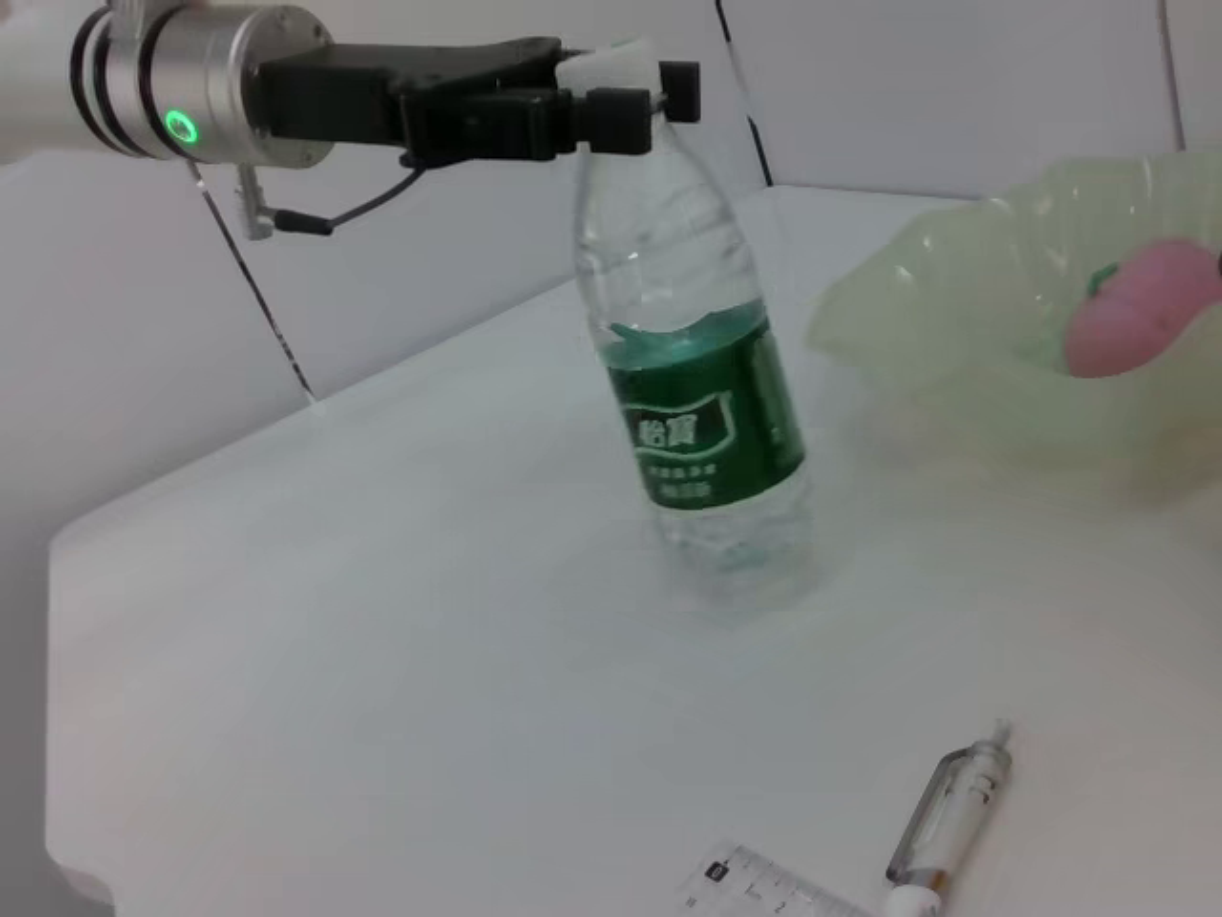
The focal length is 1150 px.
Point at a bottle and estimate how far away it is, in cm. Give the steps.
Pixel: (669, 281)
Edges: (609, 376), (770, 332)
Size in the image = √((770 − 609)² + (376 − 332)²) = 167 px
Physical size ≈ 5.7 cm
Depth = focal length × physical size ÷ size in the image = 1150 × 5.7 ÷ 167 = 39.3 cm
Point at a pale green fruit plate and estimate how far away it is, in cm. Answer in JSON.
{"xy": [951, 319], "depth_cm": 53.0}
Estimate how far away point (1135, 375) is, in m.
0.371
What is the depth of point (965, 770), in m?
0.309
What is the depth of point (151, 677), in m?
0.542
